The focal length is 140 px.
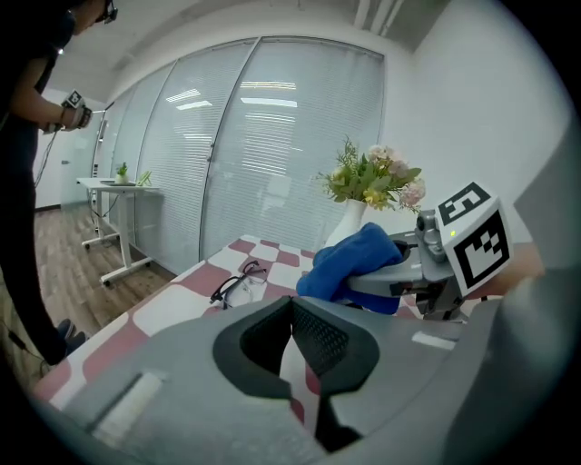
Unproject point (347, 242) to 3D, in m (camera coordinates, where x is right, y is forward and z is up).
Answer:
(0.064, 0.146, -0.014)

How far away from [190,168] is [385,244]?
1.228 metres

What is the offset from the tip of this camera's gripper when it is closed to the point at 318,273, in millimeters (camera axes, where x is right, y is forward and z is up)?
(23, 35, 6)

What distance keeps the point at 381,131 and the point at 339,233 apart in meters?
0.852

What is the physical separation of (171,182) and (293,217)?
3.499 feet

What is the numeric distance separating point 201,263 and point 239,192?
713 mm

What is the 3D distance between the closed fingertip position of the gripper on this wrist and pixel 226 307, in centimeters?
11.7

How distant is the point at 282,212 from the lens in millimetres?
851

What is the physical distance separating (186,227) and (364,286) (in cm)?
123.1

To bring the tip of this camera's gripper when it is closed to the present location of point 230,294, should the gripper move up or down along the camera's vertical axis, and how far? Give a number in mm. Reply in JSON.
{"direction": "down", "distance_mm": 44}

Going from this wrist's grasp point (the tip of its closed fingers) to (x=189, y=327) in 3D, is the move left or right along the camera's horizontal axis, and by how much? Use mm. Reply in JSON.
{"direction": "left", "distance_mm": 62}

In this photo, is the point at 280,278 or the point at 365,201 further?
the point at 365,201

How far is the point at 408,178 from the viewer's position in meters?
0.221

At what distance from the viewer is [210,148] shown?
31.73 inches

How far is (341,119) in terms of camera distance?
697mm

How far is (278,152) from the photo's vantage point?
78.3cm

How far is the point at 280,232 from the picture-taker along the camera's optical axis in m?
0.878

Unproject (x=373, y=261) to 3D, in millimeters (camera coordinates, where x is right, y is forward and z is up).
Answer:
(89, 132, -33)

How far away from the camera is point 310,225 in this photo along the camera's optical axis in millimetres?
845

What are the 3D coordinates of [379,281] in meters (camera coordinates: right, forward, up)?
(0.091, 0.121, -0.053)

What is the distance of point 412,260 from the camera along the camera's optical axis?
0.396ft

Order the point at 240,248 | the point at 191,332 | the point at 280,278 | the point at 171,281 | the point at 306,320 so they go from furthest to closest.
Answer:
the point at 240,248 → the point at 280,278 → the point at 171,281 → the point at 306,320 → the point at 191,332

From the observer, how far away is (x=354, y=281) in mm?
137

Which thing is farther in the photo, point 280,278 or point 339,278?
point 280,278

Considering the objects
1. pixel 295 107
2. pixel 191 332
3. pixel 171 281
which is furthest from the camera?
pixel 295 107

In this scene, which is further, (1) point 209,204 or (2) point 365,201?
(1) point 209,204

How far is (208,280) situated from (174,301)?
6.8 centimetres
